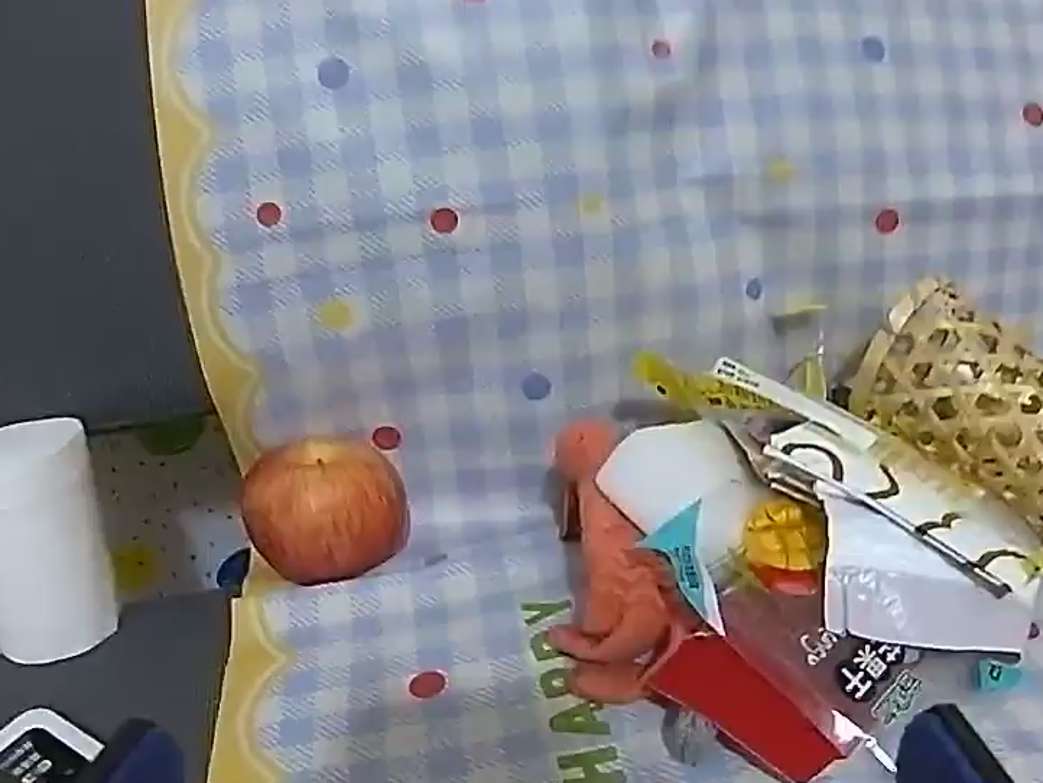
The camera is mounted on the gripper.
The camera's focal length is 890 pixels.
**Question:** Width across the red apple, please. Use a full sentence.
**Answer:** Width-wise, the red apple comes in at 0.080 meters.

**Question:** Based on this photo, what's the distance between the white paper roll at pixel (22, 481) and the red apple at pixel (327, 507)? Use a full sentence.
**Answer:** As the crow flies, the white paper roll at pixel (22, 481) to the red apple at pixel (327, 507) is 0.146 meters.

**Question:** Camera distance of the white paper roll at pixel (22, 481)? Use a full sentence.
**Answer:** The distance between the camera and the white paper roll at pixel (22, 481) comes out to 0.356 meters.

